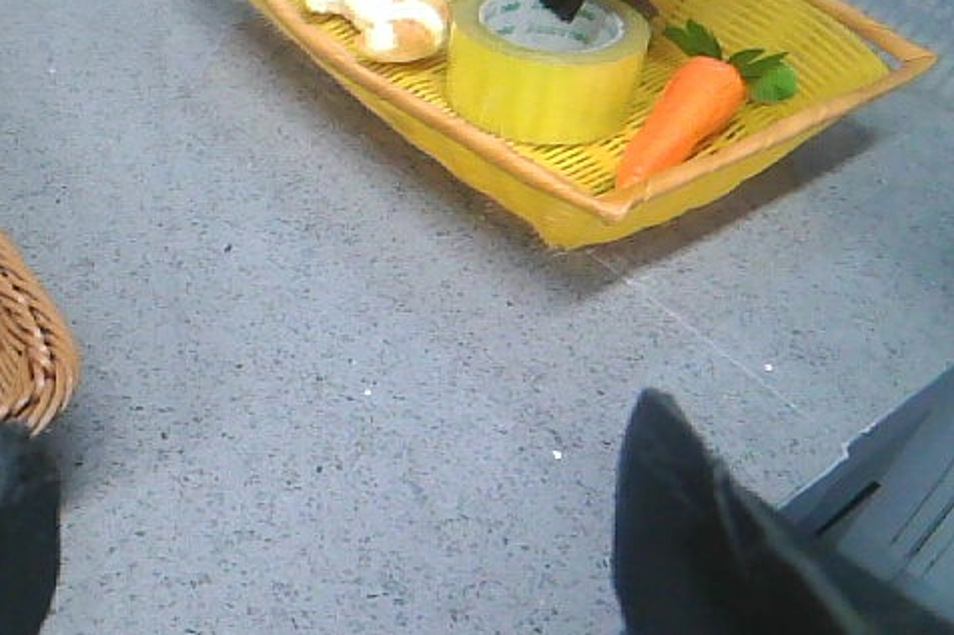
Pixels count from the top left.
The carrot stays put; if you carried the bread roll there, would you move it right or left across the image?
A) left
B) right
B) right

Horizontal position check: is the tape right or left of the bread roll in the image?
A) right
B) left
A) right

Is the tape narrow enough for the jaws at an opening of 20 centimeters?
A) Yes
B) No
A) Yes

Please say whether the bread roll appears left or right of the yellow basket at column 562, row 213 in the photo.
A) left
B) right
A) left

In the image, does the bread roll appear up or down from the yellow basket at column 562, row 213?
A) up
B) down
A) up

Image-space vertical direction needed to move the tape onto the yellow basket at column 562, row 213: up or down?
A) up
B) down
B) down

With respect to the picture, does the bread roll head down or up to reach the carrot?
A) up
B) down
B) down

